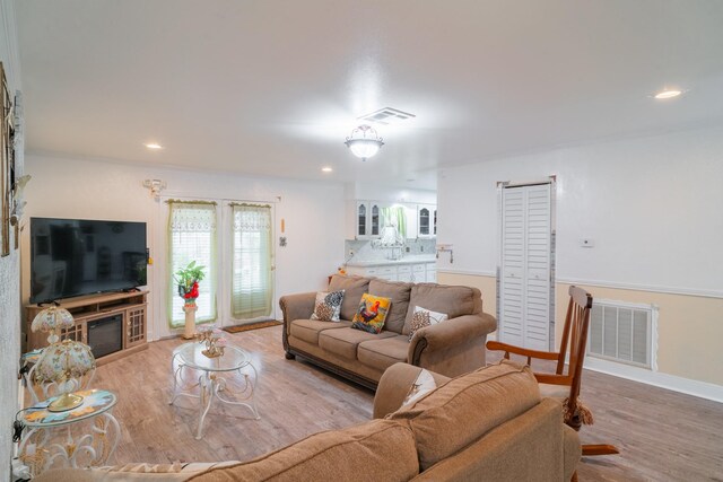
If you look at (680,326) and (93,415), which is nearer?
(93,415)

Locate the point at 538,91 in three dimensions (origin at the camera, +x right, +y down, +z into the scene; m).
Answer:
(1.20, -1.01, 2.61)

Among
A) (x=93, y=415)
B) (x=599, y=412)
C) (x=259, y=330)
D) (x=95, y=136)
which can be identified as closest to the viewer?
(x=93, y=415)

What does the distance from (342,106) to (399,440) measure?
2.44 meters

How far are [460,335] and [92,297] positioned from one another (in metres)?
4.03

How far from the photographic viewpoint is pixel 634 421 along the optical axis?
9.75 ft

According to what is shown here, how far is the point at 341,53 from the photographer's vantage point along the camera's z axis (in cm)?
206

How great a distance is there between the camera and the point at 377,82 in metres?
2.43

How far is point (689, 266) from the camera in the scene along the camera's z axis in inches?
140

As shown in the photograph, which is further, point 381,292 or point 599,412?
point 381,292

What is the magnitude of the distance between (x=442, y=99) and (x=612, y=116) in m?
1.57

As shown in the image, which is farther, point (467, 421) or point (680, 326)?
point (680, 326)

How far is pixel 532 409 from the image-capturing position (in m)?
1.32

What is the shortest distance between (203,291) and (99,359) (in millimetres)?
1669

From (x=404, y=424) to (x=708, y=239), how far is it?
3.86 m

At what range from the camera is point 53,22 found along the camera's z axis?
176cm

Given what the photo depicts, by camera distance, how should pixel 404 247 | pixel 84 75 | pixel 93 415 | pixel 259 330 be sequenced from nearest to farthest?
pixel 93 415
pixel 84 75
pixel 259 330
pixel 404 247

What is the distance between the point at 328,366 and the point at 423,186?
16.1 ft

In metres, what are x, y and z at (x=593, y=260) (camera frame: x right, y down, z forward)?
(2.48, 0.21, 4.11)

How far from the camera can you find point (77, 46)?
78.4 inches

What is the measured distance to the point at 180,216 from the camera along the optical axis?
17.7 ft

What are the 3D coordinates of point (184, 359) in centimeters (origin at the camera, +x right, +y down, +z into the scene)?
(-141, 94, 305)

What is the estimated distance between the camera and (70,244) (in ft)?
13.5
